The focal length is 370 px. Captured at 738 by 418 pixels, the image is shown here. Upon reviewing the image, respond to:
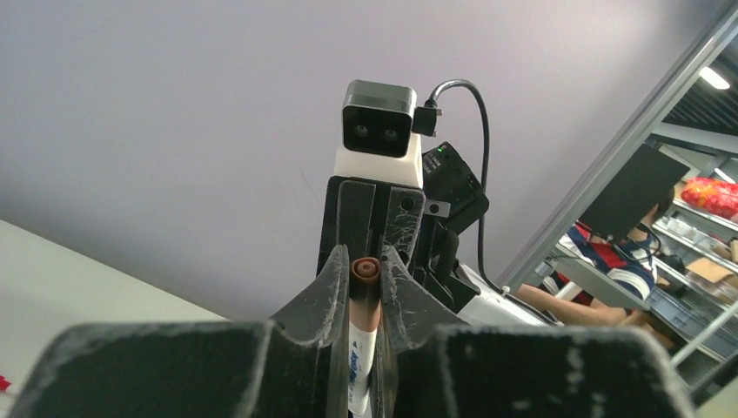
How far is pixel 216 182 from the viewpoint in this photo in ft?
2.17

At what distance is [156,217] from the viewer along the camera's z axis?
2.224 ft

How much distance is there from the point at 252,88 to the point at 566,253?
31.32 inches

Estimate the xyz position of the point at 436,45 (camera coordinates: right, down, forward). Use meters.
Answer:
(0.106, -0.265, 0.601)

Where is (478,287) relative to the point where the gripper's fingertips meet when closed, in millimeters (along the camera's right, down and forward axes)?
(106, 58, 215)

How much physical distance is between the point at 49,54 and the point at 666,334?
434.7cm

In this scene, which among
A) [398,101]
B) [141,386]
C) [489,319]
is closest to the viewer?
[141,386]

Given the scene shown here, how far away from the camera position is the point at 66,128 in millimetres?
614

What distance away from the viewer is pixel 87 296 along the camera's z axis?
57.4 centimetres

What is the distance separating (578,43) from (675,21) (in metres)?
0.16

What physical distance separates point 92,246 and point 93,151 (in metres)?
0.18

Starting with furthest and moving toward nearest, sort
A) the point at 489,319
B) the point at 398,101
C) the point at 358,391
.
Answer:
the point at 489,319, the point at 398,101, the point at 358,391

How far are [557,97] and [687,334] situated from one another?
11.705 ft

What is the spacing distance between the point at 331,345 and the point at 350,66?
59.6 centimetres

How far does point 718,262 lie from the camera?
3232 mm

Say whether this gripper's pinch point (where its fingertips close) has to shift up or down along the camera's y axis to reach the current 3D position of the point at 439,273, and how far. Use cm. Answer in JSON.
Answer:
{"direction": "down", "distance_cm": 3.8}

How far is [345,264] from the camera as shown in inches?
4.84

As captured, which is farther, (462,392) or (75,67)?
(75,67)

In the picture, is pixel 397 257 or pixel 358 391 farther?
pixel 358 391

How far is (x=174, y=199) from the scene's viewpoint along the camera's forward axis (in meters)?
0.67

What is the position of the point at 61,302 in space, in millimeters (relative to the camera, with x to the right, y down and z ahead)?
(-455, 136, 544)

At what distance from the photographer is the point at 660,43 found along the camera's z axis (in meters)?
0.62

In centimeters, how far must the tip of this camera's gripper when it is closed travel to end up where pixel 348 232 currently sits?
7.1

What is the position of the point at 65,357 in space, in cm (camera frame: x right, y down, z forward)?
(-2.7, 1.3, 3.3)

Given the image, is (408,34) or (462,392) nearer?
(462,392)

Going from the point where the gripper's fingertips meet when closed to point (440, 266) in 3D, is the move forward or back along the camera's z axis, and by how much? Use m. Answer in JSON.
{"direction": "forward", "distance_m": 0.182}

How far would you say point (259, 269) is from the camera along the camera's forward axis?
72.8cm
